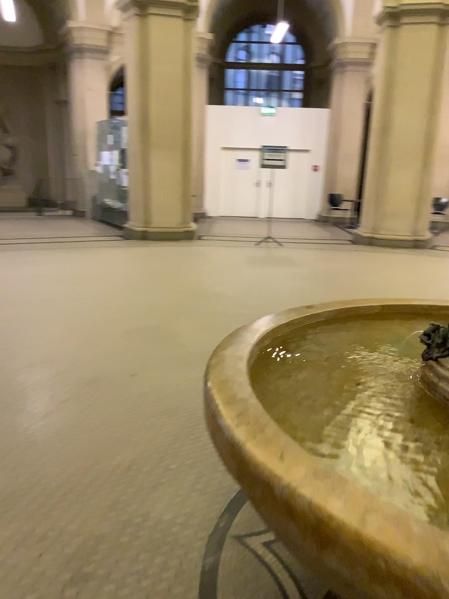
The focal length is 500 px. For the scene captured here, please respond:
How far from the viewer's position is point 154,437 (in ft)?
8.55

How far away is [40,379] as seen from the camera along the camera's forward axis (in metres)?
3.26

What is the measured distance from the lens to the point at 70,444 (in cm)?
252

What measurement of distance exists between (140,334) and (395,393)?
2779 mm

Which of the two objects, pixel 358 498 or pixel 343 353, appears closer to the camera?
pixel 358 498

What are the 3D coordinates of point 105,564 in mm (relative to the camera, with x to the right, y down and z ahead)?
(-421, 964, 1771)

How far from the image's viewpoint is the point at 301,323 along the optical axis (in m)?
2.09

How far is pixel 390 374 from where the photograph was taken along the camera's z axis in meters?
1.81

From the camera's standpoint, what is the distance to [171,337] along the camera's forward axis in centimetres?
411

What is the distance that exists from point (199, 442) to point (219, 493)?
1.37 feet

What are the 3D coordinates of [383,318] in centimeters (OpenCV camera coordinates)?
(74, 12, 231)

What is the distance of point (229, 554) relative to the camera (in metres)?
1.83

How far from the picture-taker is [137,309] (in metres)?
4.78

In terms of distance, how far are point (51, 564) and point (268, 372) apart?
103 cm

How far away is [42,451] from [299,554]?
6.03 feet

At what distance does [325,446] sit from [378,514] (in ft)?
1.58

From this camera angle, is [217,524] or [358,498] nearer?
[358,498]

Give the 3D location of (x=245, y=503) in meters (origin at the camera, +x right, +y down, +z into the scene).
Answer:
(0.09, 0.88, 2.09)

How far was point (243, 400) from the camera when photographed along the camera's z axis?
131 cm

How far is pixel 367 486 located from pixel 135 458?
4.90 feet
